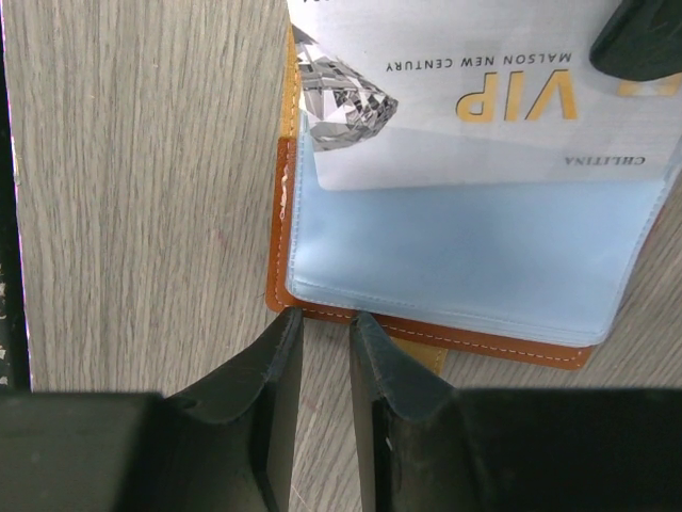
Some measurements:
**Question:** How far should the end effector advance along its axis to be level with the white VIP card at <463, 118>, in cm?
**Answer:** 1.5 centimetres

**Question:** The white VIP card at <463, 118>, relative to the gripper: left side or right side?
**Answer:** right

